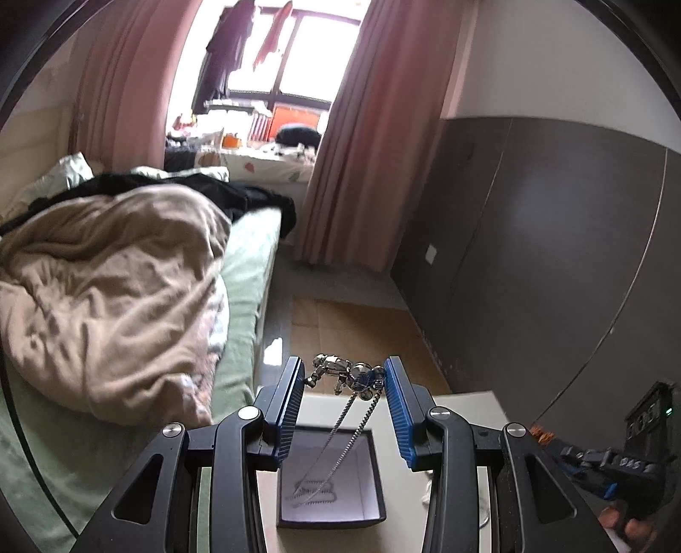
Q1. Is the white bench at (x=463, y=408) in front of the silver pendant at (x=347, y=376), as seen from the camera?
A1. no

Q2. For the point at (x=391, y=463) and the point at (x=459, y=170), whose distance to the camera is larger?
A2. the point at (x=459, y=170)

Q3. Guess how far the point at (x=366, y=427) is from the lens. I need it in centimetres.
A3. approx. 33.4 cm

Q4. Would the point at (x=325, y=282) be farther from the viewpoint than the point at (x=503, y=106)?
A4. yes

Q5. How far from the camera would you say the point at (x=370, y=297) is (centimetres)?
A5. approx. 152.5 cm

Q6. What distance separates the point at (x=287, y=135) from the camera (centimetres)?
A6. approx. 146.1 cm

